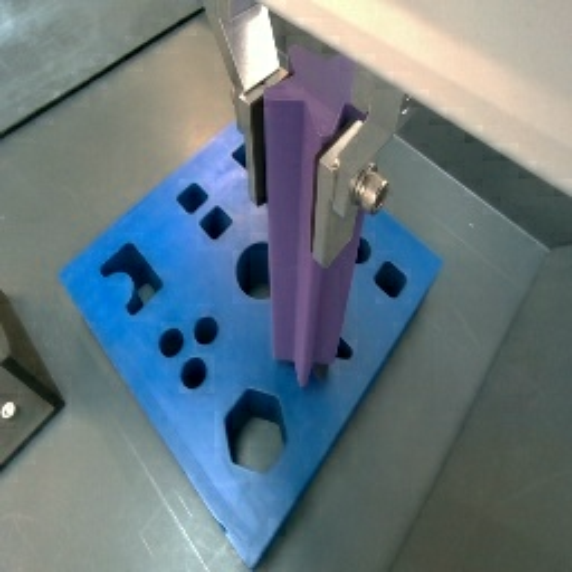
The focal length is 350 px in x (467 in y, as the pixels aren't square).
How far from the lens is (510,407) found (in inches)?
10.34

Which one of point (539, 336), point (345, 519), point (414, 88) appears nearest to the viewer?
point (414, 88)

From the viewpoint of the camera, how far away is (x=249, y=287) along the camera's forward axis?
0.331 meters

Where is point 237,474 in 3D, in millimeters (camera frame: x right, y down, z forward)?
(-27, 91, 223)

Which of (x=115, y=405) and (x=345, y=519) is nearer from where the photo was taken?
(x=345, y=519)

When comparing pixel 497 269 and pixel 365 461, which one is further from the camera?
pixel 497 269

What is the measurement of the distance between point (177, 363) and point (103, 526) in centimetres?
10.6

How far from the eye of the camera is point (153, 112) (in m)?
0.446

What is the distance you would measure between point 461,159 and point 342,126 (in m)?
0.330

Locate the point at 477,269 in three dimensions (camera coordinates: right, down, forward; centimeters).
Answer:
(20.0, -1.3, 35.0)

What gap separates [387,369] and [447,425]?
2.28 inches

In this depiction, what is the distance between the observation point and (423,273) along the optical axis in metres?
0.288

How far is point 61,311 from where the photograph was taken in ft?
1.074

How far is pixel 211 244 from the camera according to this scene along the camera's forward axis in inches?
11.74

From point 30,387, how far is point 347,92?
27.4 centimetres

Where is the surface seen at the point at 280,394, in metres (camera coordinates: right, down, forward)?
(0.001, 0.057, 0.245)

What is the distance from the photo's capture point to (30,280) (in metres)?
0.341

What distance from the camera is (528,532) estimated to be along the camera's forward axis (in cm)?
20.4

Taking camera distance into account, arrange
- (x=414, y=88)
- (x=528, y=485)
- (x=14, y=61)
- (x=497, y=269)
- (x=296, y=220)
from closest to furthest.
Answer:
(x=414, y=88) < (x=296, y=220) < (x=528, y=485) < (x=497, y=269) < (x=14, y=61)

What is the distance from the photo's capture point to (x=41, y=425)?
280 millimetres

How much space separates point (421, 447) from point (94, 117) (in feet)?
1.529

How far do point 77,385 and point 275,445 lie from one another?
0.176 metres
